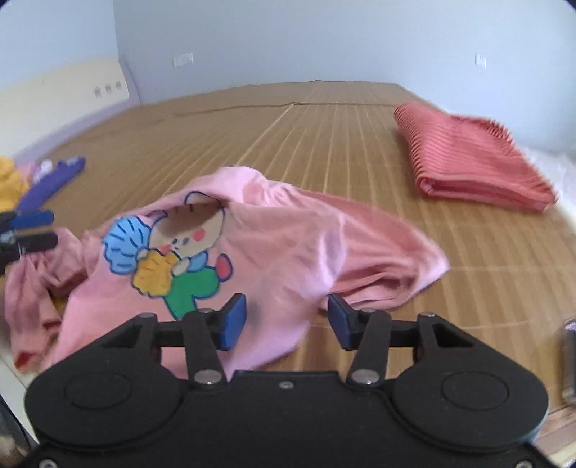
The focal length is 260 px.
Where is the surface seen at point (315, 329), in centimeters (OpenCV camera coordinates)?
(1.7, 5.6, 15.6)

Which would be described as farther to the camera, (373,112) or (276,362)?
(373,112)

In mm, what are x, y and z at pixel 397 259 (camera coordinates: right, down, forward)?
(76, 16, 173)

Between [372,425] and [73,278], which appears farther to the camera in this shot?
[73,278]

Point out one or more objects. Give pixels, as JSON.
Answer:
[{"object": "pink cartoon-print shirt", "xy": [288, 252]}]

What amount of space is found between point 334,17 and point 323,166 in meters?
1.543

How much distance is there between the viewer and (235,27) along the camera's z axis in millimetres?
1295

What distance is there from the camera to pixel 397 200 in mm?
252

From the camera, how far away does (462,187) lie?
0.758 ft

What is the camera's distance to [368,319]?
0.091 meters

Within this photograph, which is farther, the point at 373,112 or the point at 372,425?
the point at 373,112

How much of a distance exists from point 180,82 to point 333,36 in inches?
41.98

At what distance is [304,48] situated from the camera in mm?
1351

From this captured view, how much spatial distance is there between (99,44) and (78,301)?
2.094 m

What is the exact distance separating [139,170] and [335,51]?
148.6cm

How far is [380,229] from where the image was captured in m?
0.208

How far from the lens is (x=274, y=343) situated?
12.5cm

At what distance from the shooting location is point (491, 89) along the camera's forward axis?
4.080 ft
